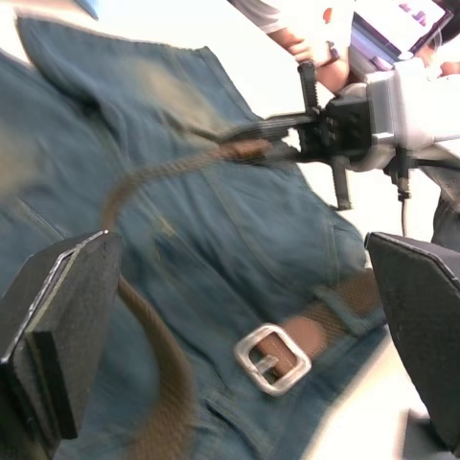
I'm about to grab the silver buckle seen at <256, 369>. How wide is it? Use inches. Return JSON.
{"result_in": 1.9}

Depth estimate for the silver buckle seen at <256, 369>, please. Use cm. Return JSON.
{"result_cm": 27.8}

